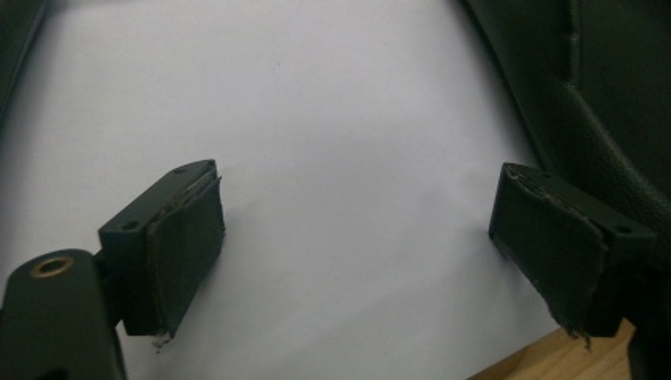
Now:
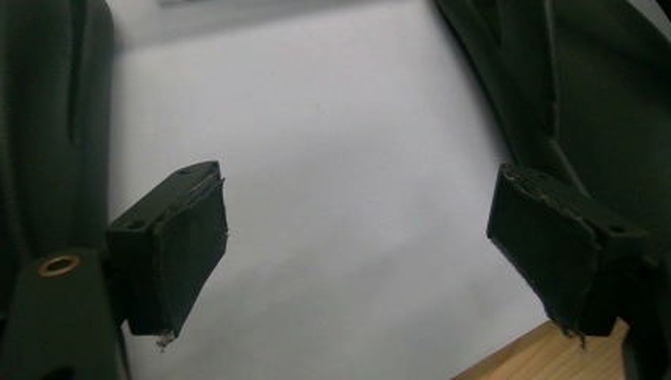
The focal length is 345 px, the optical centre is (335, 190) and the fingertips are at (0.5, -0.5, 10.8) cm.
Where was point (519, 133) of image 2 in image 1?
[526, 82]
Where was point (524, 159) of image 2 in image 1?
[534, 115]
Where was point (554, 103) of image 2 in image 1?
[572, 36]
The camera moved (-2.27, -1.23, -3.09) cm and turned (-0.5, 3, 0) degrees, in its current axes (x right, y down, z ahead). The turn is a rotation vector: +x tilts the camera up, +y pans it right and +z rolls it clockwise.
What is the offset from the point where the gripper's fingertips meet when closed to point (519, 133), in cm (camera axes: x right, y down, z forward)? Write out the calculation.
Same point in image 1: (526, 82)
Lens distortion: small
With the camera's turn undone = (526, 82) rotated by (0.5, -3, 0) degrees = (504, 82)
Shift in y = 82 - 133 = -51 px
Pixels from centre = 82 - 190 = -108 px
Depth = (focal length · move down - pixels from centre · move ahead) / shift = (345 · (-1.23) - (-108) · (-3.09)) / (-51) = (-424.35 - 333.72) / (-51) = -758.07 / (-51) = 14.9 cm
Right of the camera = (x - centre x) · depth / focal length = (519 - 335) · 14.9 / 345 = 7.9 cm
Down from the camera = (y - centre y) · depth / focal length = (133 - 190) · 14.9 / 345 = -2.5 cm
From the fingertips = (right, down, depth) - fingertips = (7.9, -2.5, 14.9) - (0.5, -0.5, 10.8) = (7.4, -2.0, 4.1) cm
Between the fingers? no
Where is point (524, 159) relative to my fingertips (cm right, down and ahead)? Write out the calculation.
Same point in image 1: (534, 115)
Lens distortion: small
With the camera's turn undone = (534, 115) rotated by (0.5, -3, 0) degrees = (511, 114)
Shift in y = 114 - 159 = -45 px
Pixels from centre = 114 - 190 = -76 px
Depth = (focal length · move down - pixels from centre · move ahead) / shift = (345 · (-1.23) - (-76) · (-3.09)) / (-45) = (-424.35 - 234.84) / (-45) = -659.19 / (-45) = 14.6 cm
Right of the camera = (x - centre x) · depth / focal length = (524 - 335) · 14.6 / 345 = 8.0 cm
Down from the camera = (y - centre y) · depth / focal length = (159 - 190) · 14.6 / 345 = -1.3 cm
From the fingertips = (right, down, depth) - fingertips = (8.0, -1.3, 14.6) - (0.5, -0.5, 10.8) = (7.5, -0.8, 3.8) cm
Between the fingers? no
